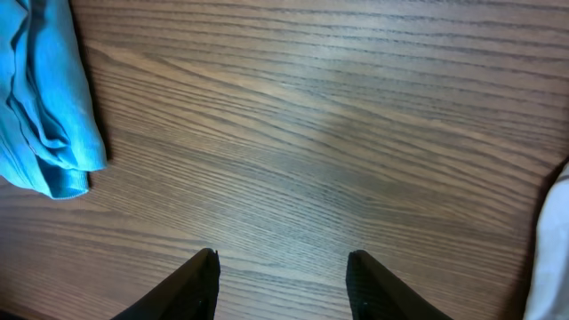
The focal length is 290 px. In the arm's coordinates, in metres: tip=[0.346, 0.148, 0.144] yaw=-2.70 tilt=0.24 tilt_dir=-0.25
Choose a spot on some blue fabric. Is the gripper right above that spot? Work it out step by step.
Blue fabric: at (52, 148)
Spot straight below the gripper: (316, 151)
Gap right in the picture ≈ -0.237 m
Gap up in the picture ≈ -0.002 m
Picture right, in the arm's axes = (cos(yaw), sin(yaw)) = (cos(-2.70), sin(-2.70)) = (-0.904, -0.427)
Picture up, in the arm's axes = (-sin(yaw), cos(yaw)) = (0.427, -0.904)
Move = gap right × picture right + gap up × picture up = -0.237 × (-0.904, -0.427) + (-0.002) × (0.427, -0.904) = (0.213, 0.103) m
Goal = tip + move = (0.346, 0.148) + (0.213, 0.103) = (0.559, 0.251) m
Length of the move = √(0.213² + 0.103²) = 0.237 m
Lined up (within 0.02 m)? 0.237 ≥ 0.02, so no
